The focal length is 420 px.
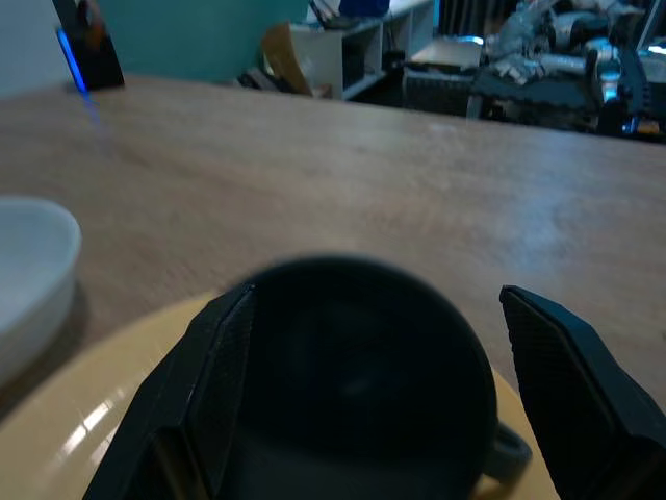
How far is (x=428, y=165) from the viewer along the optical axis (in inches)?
13.11

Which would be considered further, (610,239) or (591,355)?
(610,239)

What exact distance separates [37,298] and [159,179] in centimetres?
17.1

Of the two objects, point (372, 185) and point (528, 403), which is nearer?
point (528, 403)

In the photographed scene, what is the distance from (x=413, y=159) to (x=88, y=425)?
0.28 meters

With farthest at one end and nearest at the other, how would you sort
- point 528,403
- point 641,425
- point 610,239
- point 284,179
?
point 284,179
point 610,239
point 528,403
point 641,425

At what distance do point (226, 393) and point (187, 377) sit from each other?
12 mm

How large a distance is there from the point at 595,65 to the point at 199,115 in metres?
1.37

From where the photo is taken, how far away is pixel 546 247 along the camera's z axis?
243 mm

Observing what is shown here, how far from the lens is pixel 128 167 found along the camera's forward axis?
0.36 meters

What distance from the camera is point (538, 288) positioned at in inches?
8.68

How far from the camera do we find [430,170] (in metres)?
0.33

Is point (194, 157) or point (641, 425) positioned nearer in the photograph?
point (641, 425)

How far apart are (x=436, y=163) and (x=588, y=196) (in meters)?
0.11

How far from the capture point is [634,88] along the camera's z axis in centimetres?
129.1

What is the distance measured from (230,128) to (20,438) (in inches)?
12.84

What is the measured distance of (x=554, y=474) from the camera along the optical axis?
8.1 centimetres

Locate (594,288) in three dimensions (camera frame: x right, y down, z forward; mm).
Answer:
(135, 21, 216)

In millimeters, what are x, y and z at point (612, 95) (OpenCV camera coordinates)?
(802, -433, 1204)

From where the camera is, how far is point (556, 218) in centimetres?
26.6

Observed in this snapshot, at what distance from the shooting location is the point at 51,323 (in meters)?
0.19

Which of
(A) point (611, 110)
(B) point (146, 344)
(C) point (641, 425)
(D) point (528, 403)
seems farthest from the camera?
(A) point (611, 110)

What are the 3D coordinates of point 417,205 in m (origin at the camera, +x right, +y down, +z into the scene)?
(0.058, -0.028, 0.285)
